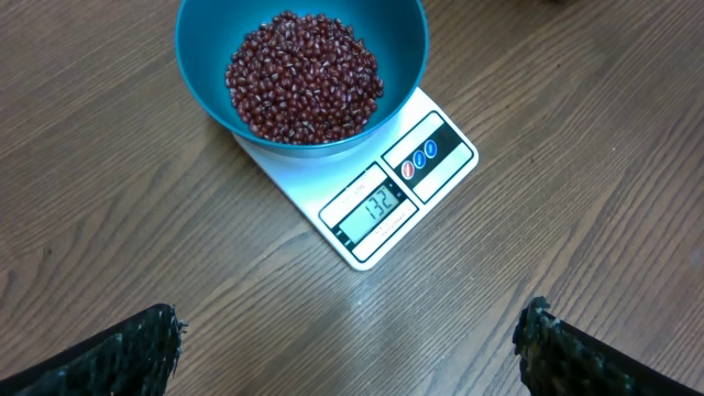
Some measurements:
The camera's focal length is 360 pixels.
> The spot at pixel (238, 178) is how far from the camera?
31.2 centimeters.
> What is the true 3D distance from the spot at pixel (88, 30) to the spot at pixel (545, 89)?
44.9 centimeters.
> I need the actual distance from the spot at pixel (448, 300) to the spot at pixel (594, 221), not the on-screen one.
15.8 centimeters.
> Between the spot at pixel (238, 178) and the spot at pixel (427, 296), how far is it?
19.1 centimeters.
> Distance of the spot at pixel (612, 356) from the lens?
6.7 centimeters.
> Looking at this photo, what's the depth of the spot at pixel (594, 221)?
32.5 centimeters.
